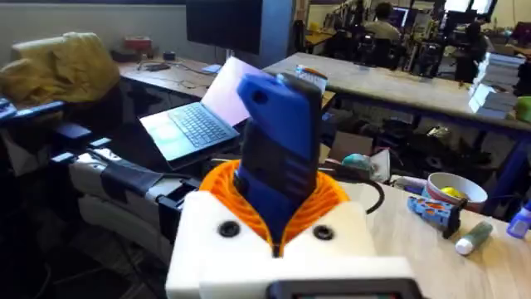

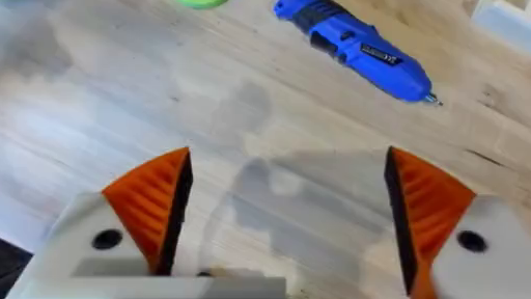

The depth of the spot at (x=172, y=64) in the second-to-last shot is 2.0 m.
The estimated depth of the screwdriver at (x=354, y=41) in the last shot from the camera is 0.4 m.
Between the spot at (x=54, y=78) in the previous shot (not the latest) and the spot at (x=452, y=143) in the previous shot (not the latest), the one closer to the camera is the spot at (x=54, y=78) in the previous shot (not the latest).
